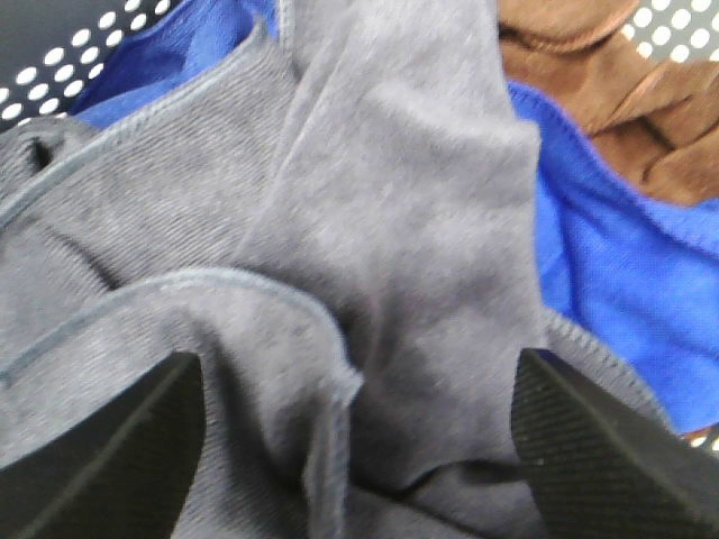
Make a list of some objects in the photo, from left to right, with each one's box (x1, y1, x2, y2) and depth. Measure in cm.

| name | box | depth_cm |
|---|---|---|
| gray cloth | [0, 0, 657, 539] | 17.0 |
| blue cloth | [71, 0, 279, 128] | 19.1 |
| brown cloth | [499, 0, 719, 205] | 22.9 |
| blue cloth | [510, 82, 719, 432] | 20.2 |
| perforated basket | [622, 0, 719, 62] | 21.3 |

